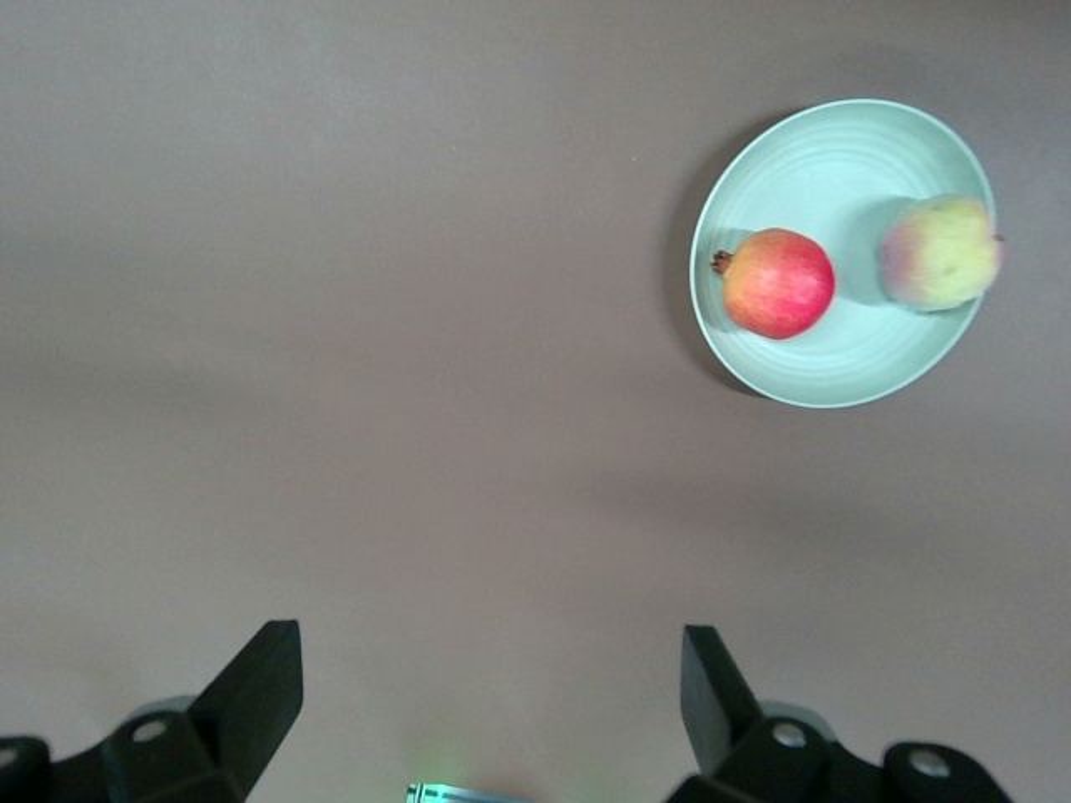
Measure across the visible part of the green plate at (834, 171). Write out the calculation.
True span ≈ 22.9 cm
Edge pixels: (815, 408), (864, 99)
Apparent span = √((864 − 815)² + (408 − 99)²) = 313 px
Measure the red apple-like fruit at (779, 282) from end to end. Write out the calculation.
True span ≈ 7.4 cm
Edge pixels: (723, 301), (831, 265)
Apparent span = √((831 − 723)² + (301 − 265)²) = 114 px
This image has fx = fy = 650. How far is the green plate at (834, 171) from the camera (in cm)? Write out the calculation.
Distance = focal length × true span / apparent span = 650 × 22.9 / 313 = 47.6 cm
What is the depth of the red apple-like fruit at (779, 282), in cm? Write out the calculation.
Distance = focal length × true span / apparent span = 650 × 7.4 / 114 = 42.2 cm
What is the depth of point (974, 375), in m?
0.532
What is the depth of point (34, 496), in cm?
57.0
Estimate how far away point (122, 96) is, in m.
0.473
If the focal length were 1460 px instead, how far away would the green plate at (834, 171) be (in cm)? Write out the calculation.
Distance = focal length × true span / apparent span = 1460 × 22.9 / 313 = 106.8 cm
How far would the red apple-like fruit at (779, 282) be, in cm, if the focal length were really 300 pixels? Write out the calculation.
Distance = focal length × true span / apparent span = 300 × 7.4 / 114 = 19.5 cm
